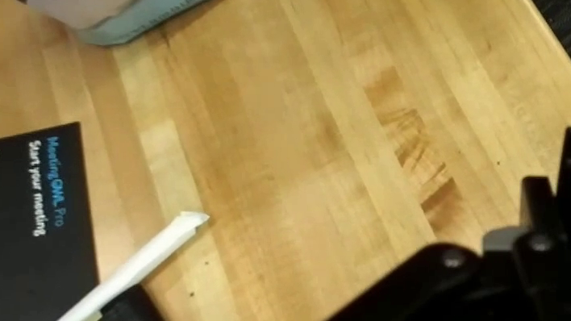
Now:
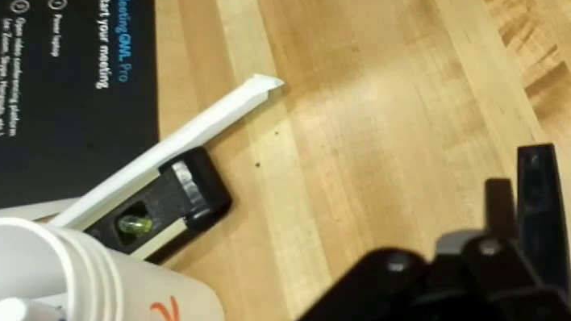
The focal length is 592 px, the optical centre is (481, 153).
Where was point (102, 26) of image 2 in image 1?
[34, 174]
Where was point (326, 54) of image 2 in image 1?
[245, 184]
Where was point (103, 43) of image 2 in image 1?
[37, 191]
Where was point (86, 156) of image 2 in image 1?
[31, 303]
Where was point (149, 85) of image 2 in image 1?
[84, 226]
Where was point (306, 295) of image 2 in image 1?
out of view
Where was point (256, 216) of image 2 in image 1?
out of view
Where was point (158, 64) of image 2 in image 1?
[91, 205]
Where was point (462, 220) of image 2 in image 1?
out of view
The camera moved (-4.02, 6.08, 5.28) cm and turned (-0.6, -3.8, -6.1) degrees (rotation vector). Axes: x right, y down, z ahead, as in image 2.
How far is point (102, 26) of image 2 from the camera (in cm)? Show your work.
Same point in image 1: (34, 174)
Lens distortion: small
With the camera's turn undone = (34, 174) rotated by (0.6, 3.8, 6.1) degrees = (93, 124)
Disparity in y = 124 − 26 = 98 px
Pixels from centre = 124 − 153 = -29 px
Depth = (focal length × move down − pixels from centre × move ahead) / disparity = (592 × 6.08 − (-29) × 5.28) / 98 = (3599.36 − (-153.12)) / 98 = 3752.48 / 98 = 38.3 cm
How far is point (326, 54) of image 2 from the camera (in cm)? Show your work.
Same point in image 1: (245, 184)
Lens distortion: small
With the camera's turn undone = (245, 184) rotated by (0.6, 3.8, 6.1) degrees = (288, 155)
Disparity in y = 155 − 54 = 101 px
Pixels from centre = 155 − 153 = 2 px
Depth = (focal length × move down − pixels from centre × move ahead) / disparity = (592 × 6.08 − 2 × 5.28) / 101 = (3599.36 − 10.56) / 101 = 3588.8 / 101 = 35.5 cm
